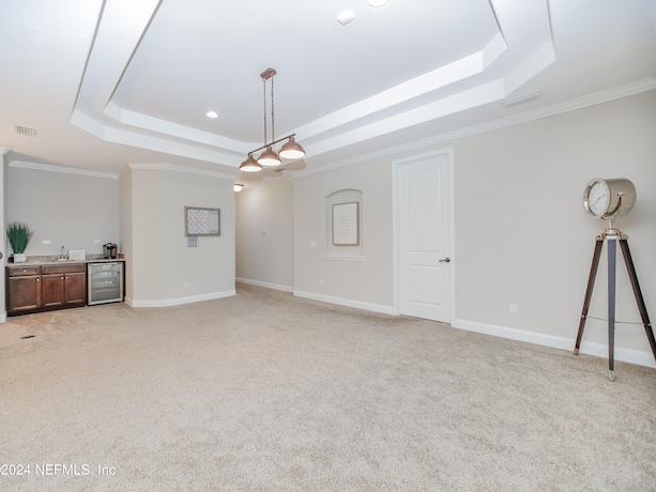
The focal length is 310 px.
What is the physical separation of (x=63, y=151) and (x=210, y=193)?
90.0 inches

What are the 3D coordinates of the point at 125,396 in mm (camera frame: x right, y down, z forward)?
(-1556, 1158, 2372)

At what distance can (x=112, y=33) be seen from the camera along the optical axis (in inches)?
95.1

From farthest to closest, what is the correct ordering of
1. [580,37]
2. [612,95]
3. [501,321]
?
[501,321]
[612,95]
[580,37]

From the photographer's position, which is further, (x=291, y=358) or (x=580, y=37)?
(x=291, y=358)

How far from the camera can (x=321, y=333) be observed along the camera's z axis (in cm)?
391

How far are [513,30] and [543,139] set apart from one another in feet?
4.69

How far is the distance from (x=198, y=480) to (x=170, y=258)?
4917 millimetres

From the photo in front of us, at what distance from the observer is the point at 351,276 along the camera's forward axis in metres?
5.46

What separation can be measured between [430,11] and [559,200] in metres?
2.33

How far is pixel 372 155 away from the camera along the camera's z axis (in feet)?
16.5

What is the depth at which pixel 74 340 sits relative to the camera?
3711mm

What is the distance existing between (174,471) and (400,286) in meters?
3.80

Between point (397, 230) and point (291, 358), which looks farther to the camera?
point (397, 230)

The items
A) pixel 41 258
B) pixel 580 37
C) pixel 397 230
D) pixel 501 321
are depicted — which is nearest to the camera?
pixel 580 37

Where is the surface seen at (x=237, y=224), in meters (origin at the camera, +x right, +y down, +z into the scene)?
(-2.58, -0.62, 8.72)

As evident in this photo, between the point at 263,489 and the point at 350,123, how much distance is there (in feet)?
13.3

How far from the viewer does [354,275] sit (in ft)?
17.7

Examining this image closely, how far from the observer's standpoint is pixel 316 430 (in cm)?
192

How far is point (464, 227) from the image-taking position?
13.1ft

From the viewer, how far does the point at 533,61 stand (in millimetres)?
2692

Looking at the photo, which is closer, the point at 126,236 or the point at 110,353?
the point at 110,353

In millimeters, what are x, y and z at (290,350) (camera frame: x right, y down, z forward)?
(-405, 1133, 3322)
